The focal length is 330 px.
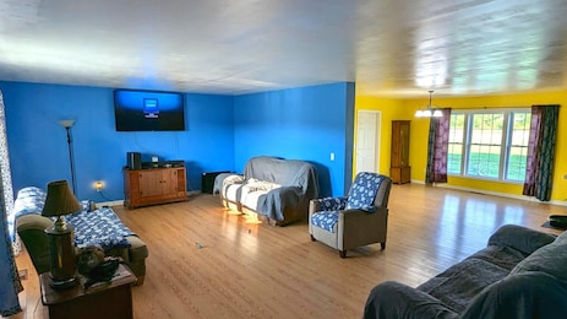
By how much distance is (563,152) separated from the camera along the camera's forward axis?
638 centimetres

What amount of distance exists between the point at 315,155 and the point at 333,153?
1.43ft

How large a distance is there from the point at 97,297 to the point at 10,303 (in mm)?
1107

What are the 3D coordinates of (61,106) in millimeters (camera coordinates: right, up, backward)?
(-3788, 908, -5562)

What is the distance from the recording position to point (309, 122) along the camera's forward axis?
5.60 metres

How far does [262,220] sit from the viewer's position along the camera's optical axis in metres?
5.33

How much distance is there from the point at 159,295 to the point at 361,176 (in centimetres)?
278

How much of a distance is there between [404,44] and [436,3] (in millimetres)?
924

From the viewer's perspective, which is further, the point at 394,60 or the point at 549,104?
the point at 549,104

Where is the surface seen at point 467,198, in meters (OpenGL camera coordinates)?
(3.92, -0.83, -7.05)

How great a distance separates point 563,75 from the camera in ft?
14.1

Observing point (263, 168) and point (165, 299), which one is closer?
point (165, 299)

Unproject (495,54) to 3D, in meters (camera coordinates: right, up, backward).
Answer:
(1.95, 0.96, -3.06)

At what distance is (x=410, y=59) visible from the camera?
3247 mm

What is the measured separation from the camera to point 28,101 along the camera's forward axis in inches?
208

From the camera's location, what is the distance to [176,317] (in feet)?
8.80

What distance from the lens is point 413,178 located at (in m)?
8.79

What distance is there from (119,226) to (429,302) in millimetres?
3263

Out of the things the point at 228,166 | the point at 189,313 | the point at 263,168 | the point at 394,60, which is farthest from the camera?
the point at 228,166

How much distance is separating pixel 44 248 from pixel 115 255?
650 millimetres

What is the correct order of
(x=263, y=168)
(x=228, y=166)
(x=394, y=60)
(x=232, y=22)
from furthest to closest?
(x=228, y=166) > (x=263, y=168) > (x=394, y=60) > (x=232, y=22)

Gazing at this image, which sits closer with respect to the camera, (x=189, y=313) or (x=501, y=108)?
(x=189, y=313)

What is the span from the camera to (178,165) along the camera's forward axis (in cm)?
653
